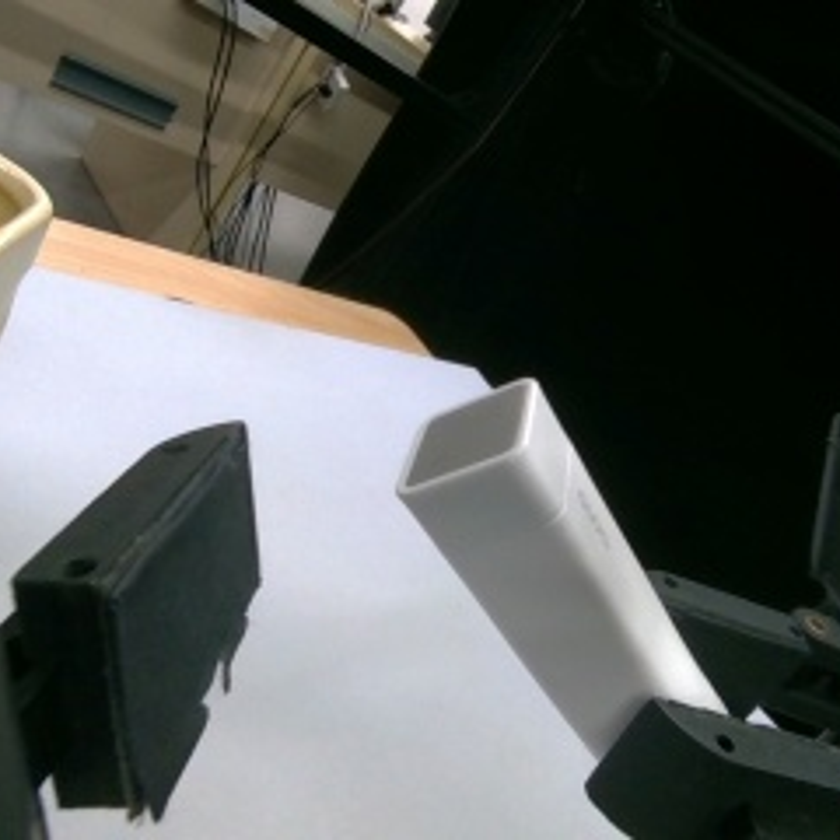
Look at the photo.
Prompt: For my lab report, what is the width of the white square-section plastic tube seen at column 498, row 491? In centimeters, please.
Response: 2.3

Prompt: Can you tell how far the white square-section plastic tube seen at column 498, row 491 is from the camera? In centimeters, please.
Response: 10.3

